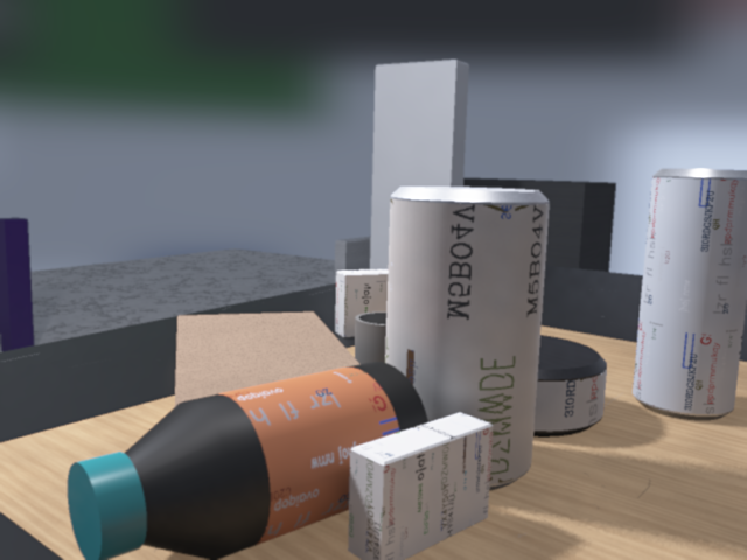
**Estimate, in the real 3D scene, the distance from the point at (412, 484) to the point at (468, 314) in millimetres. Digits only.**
70

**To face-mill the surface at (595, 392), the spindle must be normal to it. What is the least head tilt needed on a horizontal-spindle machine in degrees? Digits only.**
0

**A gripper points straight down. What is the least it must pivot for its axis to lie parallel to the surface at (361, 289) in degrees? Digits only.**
0

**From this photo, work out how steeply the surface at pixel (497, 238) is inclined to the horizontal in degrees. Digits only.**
90

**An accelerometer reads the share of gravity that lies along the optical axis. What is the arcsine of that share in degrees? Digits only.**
9

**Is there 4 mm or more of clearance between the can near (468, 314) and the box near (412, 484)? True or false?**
true

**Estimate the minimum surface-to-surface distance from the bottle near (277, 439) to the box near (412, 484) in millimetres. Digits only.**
4

